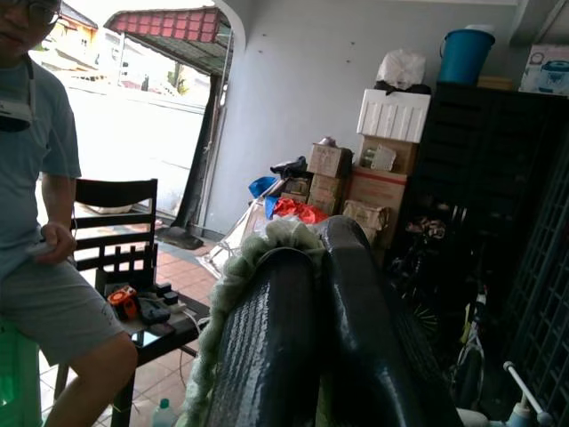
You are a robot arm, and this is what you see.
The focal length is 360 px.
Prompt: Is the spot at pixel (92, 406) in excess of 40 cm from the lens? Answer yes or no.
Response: yes

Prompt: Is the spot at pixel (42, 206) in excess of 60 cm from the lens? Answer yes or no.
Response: yes

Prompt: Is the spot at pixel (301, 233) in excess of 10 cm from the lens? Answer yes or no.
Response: no

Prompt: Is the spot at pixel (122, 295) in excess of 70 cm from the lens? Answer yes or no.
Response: yes

